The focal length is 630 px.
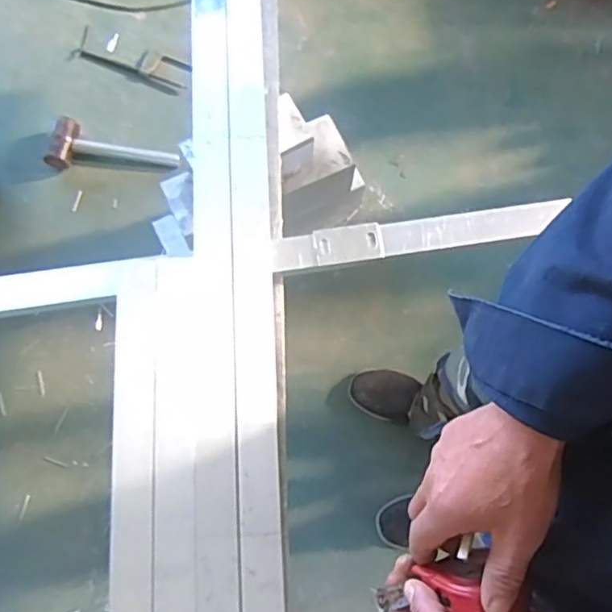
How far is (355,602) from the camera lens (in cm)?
113.1

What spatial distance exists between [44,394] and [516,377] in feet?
3.567

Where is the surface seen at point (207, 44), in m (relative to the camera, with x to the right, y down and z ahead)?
(-0.140, -0.373, 0.904)

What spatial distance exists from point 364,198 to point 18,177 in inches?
29.11

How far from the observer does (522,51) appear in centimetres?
146.4

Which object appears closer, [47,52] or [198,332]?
[198,332]

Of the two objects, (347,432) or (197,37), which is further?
(347,432)

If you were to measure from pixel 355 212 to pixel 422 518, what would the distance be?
1007 millimetres

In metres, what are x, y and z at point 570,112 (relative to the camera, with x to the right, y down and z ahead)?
(0.602, -0.440, 1.422)

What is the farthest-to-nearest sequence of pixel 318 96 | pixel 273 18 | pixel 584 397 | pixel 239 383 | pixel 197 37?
pixel 318 96, pixel 273 18, pixel 197 37, pixel 239 383, pixel 584 397

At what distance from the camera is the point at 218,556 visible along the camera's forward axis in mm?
724

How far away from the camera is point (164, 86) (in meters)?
1.415

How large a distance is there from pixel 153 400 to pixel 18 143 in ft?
2.816

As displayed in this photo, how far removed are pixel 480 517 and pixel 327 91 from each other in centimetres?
119.7

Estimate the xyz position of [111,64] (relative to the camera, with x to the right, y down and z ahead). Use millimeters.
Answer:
(-437, -542, 1427)

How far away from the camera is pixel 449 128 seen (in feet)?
4.639

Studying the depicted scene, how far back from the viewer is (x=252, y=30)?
96.8 cm

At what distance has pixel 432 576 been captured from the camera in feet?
1.449

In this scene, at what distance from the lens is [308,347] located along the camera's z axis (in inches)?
49.86

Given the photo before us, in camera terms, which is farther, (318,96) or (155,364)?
(318,96)

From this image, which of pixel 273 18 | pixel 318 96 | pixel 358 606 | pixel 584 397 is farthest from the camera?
pixel 318 96

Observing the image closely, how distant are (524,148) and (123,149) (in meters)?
0.880

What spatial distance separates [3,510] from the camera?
117.1 centimetres
